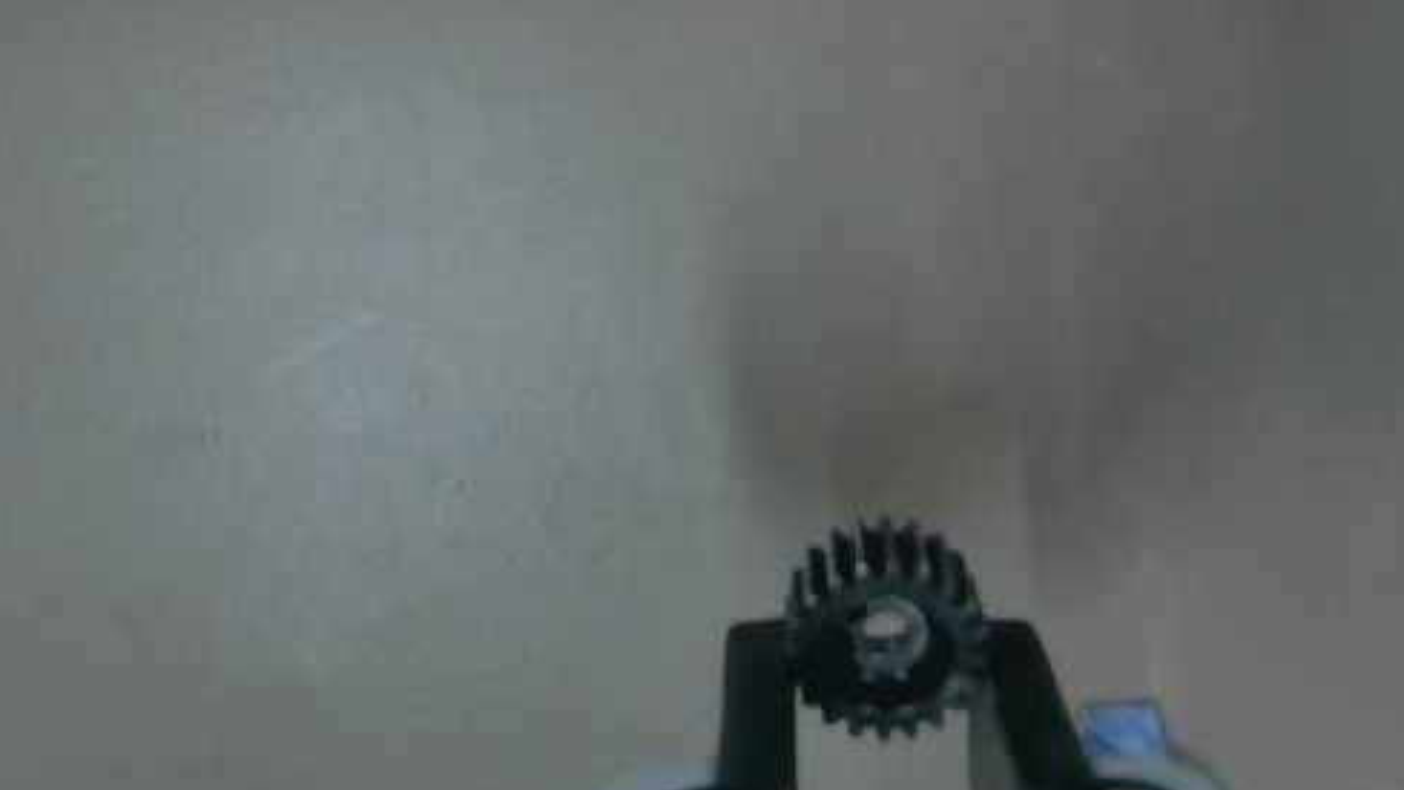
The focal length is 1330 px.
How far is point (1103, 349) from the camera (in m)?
0.18
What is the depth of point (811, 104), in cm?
18.1
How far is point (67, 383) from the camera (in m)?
0.19
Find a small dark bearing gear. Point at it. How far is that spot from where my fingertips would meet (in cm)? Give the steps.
Where the fingertips would meet: at (882, 717), depth ≈ 16.0 cm
Small dark bearing gear: at (885, 621), depth ≈ 15.5 cm
Forward = object depth - fingertip depth = 15.5 - 16.0 = -0.5 cm
Right of the fingertips ≈ 0.0 cm
Down from the fingertips ≈ -1.3 cm
Total distance = sqrt(forward^2 + right^2 + down^2) = sqrt((-0.5)^2 + 0.0^2 + (-1.3)^2) = 1.4 cm
